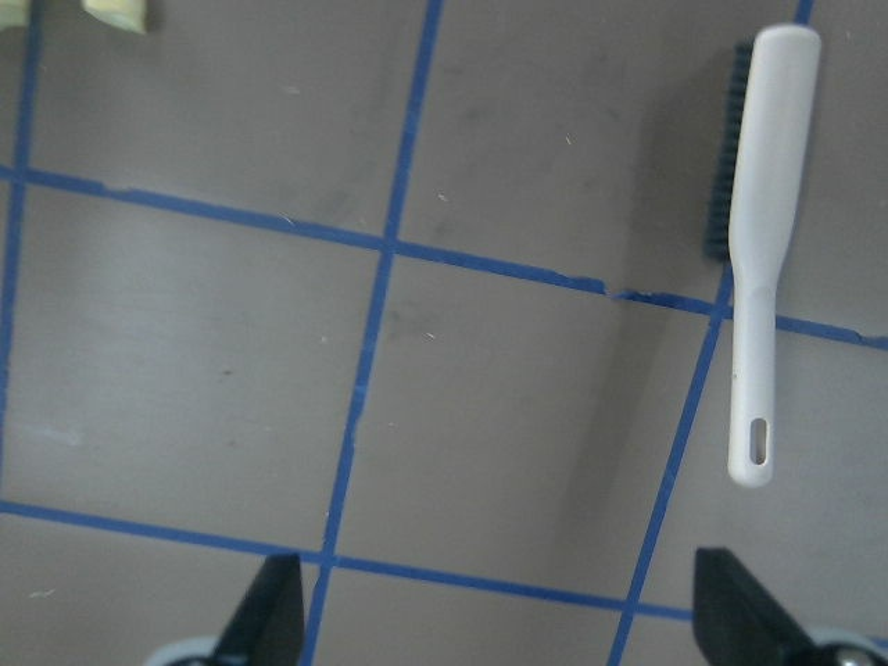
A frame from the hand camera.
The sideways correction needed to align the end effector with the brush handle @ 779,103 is one hundred eighty-two millimetres right.
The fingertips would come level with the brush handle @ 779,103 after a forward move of two hundred forty millimetres.
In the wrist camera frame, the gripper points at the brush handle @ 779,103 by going up.
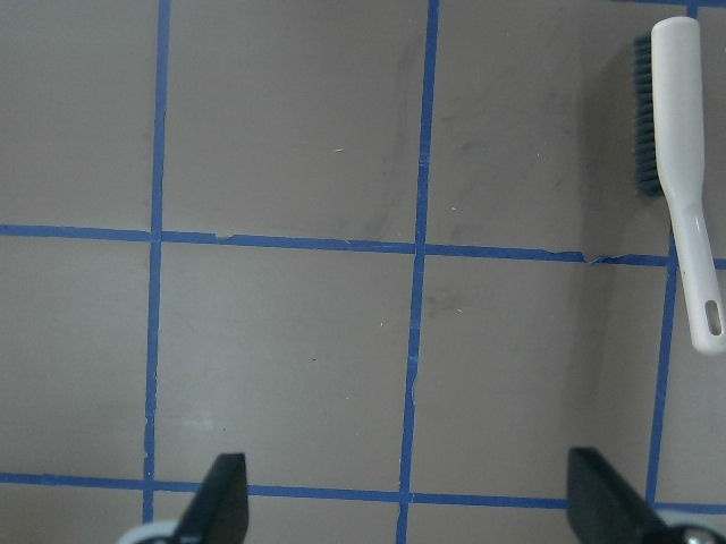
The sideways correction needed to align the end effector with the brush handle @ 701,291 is two hundred fifty-one millimetres right.
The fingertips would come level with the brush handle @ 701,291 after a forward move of two hundred sixty millimetres.
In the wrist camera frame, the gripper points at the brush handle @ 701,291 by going up.
